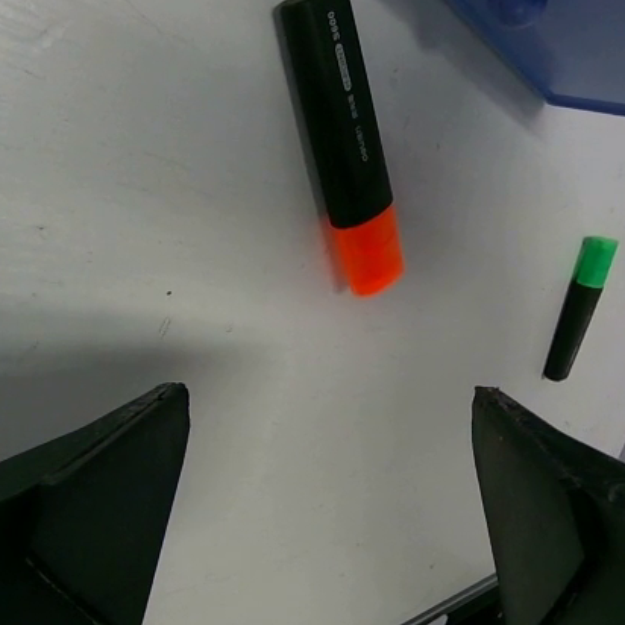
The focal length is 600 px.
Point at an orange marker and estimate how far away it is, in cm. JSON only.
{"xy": [317, 17], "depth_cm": 17.3}
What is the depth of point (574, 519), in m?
0.08
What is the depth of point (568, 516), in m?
0.08
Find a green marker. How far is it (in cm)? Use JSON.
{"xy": [596, 252], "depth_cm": 39.5}
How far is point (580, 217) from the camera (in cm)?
38.0
